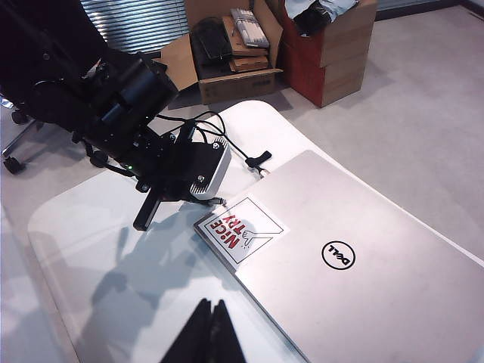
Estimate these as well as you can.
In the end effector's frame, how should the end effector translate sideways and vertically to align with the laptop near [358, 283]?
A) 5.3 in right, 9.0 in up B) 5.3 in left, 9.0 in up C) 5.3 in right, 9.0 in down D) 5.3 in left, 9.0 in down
C)
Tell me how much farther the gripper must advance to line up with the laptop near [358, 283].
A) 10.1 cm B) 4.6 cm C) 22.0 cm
C)
